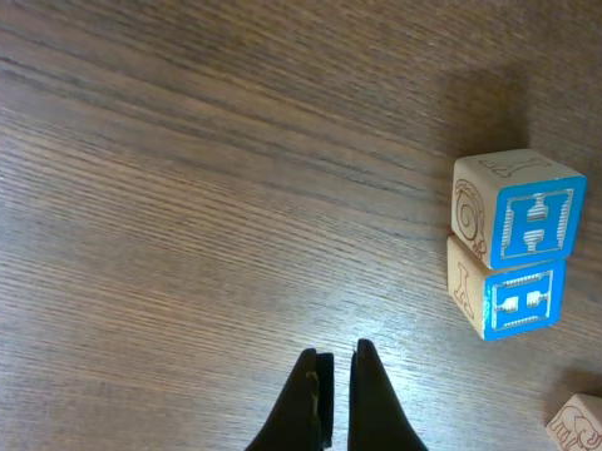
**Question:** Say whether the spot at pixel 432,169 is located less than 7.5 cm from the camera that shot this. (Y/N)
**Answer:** N

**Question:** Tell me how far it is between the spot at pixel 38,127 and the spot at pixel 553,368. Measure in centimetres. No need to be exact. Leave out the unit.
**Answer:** 25

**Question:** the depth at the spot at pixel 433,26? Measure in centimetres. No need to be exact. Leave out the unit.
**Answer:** 13

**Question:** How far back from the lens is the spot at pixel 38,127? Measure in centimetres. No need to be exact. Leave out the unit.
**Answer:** 13

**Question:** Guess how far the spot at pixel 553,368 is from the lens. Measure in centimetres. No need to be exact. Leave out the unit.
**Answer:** 20

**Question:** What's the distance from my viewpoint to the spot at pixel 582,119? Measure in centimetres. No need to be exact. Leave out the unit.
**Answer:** 14

